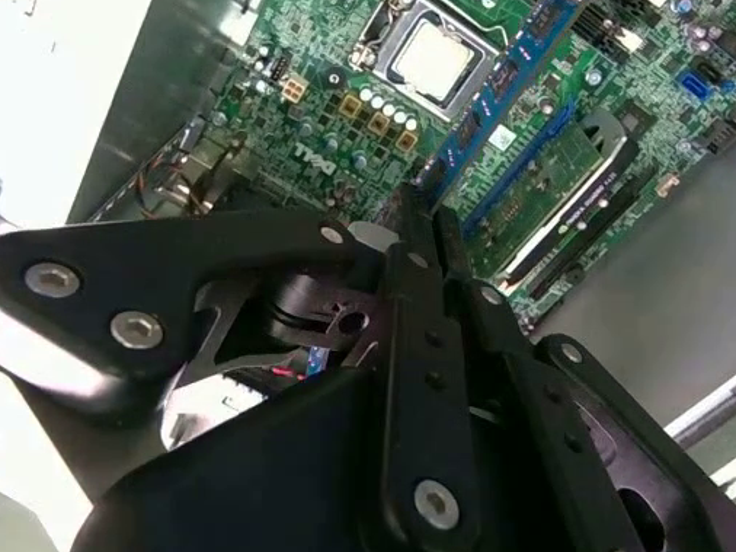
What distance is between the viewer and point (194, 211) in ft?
0.998

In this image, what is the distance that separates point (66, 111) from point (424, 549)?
179 millimetres

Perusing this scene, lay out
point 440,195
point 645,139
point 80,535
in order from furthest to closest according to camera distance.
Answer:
point 645,139 → point 440,195 → point 80,535

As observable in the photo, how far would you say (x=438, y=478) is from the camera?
0.229 feet

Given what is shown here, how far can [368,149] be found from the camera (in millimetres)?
330

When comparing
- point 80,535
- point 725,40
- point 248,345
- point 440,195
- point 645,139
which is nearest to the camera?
point 80,535

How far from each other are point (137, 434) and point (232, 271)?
0.098 feet

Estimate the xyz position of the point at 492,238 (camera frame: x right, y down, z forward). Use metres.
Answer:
(0.066, -0.020, 0.305)

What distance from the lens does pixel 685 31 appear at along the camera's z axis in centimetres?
28.1

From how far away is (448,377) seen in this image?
0.088 meters

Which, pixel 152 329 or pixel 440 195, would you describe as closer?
pixel 152 329

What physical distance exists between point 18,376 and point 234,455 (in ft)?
0.097

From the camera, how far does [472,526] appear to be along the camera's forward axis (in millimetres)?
66

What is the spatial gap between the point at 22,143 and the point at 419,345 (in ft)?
0.544

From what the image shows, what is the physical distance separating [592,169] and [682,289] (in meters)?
0.088

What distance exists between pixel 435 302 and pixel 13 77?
0.154 m

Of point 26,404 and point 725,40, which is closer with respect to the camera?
point 26,404

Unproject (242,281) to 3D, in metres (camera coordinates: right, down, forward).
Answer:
(-0.022, 0.001, 0.101)

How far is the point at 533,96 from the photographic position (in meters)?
0.306

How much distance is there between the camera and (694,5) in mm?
274

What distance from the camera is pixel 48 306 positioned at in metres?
0.071

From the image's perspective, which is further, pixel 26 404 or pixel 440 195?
pixel 440 195

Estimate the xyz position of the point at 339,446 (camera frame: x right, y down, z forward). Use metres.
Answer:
(-0.004, 0.022, 0.077)
